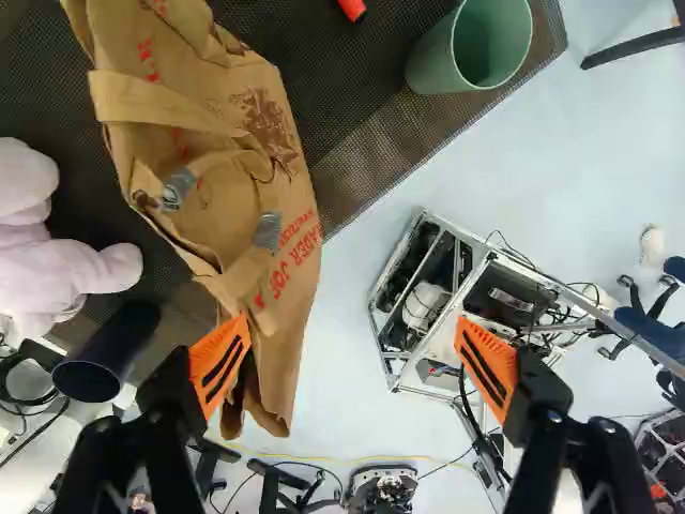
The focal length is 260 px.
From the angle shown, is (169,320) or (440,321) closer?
(169,320)

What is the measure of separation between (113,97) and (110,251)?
1.393ft

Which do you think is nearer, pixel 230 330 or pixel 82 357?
pixel 230 330

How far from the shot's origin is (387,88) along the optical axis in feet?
1.280

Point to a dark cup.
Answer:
(105, 353)

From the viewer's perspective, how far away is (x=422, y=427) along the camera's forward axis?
1898mm

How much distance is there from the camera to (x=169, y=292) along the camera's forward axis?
0.495m

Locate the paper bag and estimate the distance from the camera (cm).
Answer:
(256, 193), 30.1 cm

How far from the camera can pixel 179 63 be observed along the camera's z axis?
186 mm

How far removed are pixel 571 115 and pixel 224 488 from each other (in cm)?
315.3

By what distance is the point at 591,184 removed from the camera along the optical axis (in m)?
1.178

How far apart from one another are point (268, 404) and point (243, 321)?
8.2 centimetres

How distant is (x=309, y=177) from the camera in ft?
1.327

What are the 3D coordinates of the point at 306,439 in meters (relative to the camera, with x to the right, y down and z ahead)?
(-0.328, 1.222, 1.809)

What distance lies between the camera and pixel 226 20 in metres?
0.330

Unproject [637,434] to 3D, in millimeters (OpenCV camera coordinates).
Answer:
(2585, 1507, 2190)

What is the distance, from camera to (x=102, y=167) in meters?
0.387

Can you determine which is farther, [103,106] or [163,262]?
[163,262]

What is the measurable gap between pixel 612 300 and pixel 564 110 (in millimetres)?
1204
